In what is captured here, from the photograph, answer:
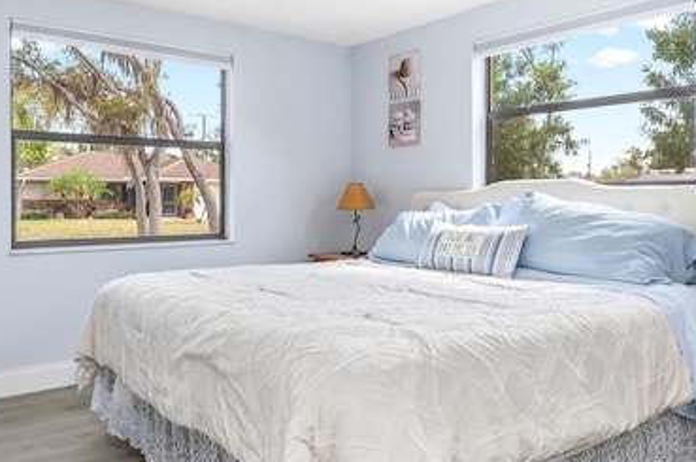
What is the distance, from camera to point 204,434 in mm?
1989

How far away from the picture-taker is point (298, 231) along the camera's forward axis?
15.9ft

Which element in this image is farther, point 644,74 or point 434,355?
point 644,74

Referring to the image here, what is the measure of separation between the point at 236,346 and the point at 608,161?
254 cm

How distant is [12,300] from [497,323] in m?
2.98

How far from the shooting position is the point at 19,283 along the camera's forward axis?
12.2ft

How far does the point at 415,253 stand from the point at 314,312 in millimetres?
1548

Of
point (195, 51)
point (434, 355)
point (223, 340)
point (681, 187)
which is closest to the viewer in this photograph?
point (434, 355)

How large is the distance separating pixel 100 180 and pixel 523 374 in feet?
10.6

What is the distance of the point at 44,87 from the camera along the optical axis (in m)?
3.88

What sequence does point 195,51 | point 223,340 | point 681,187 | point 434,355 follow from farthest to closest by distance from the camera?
point 195,51 → point 681,187 → point 223,340 → point 434,355

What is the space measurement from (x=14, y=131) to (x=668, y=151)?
146 inches

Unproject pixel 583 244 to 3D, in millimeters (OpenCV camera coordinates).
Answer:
(1068, 58, 2807)

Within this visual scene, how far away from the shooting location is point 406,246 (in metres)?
3.58

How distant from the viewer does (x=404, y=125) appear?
15.0 feet

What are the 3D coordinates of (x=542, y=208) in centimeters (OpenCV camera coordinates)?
(99, -12, 316)

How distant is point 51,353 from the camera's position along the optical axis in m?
3.83

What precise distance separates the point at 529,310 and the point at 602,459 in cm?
55

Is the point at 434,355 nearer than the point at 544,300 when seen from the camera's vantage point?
Yes

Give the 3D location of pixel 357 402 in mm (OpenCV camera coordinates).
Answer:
(23, 390, 1447)

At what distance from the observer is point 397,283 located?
2.74m

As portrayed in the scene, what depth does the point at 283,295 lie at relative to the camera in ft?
7.86

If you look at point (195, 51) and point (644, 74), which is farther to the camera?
point (195, 51)
